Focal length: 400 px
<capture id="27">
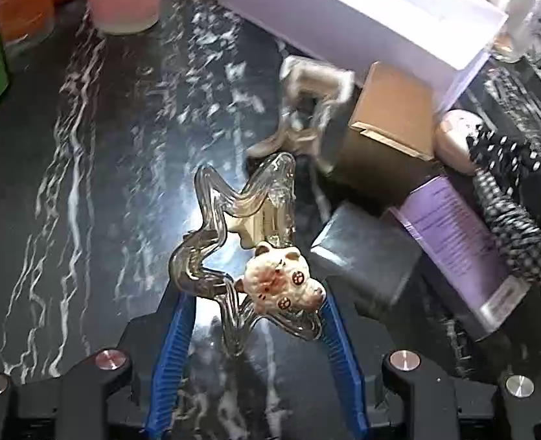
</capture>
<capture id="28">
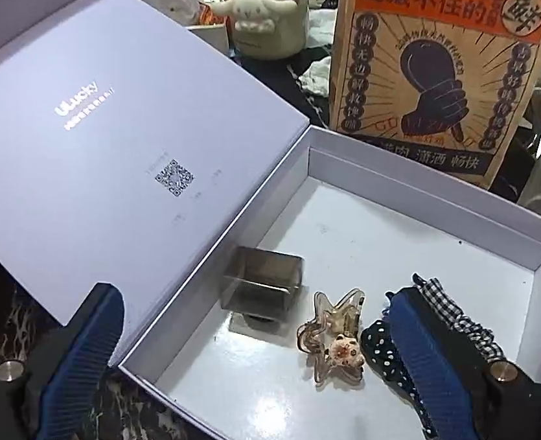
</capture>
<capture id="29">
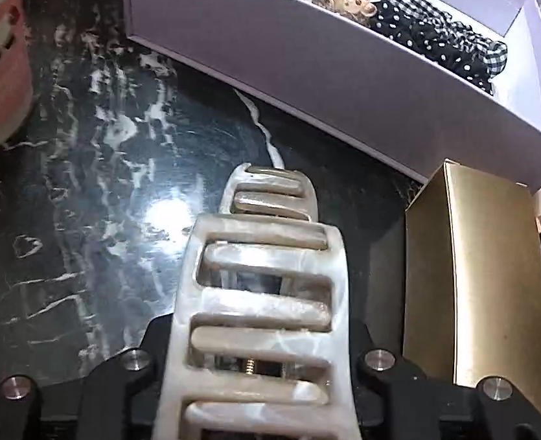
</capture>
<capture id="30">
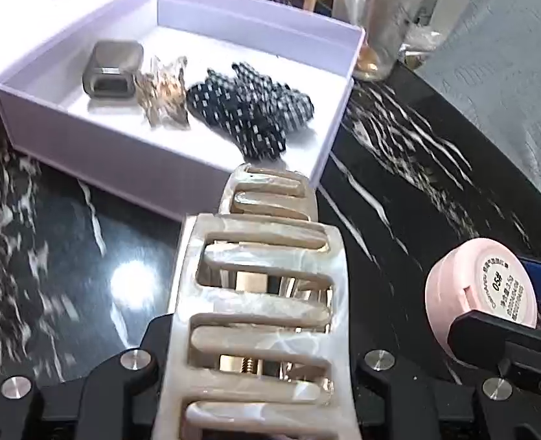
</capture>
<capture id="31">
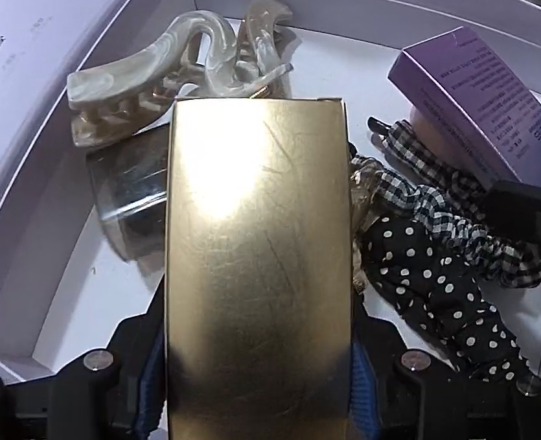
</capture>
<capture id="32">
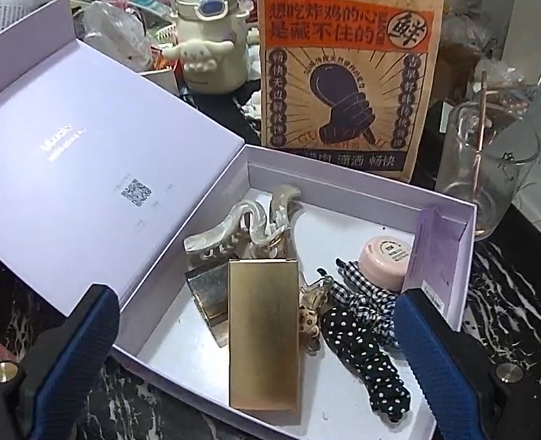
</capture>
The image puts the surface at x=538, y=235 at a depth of 350 millimetres.
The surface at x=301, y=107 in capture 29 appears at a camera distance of 180 millimetres.
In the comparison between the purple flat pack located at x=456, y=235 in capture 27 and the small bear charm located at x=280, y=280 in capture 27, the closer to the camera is the small bear charm.
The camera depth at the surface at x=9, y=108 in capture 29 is 137 millimetres.
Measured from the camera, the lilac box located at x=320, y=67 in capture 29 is 158 millimetres away.
